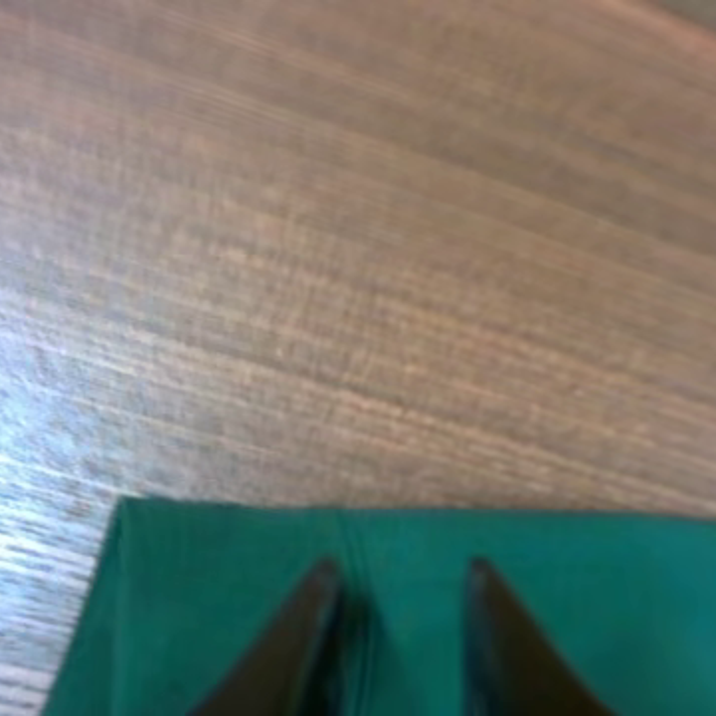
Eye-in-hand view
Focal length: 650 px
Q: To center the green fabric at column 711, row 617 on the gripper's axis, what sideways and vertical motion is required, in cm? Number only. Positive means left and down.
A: [-7.0, 4.5]
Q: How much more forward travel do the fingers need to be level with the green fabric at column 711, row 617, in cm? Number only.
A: 3.5
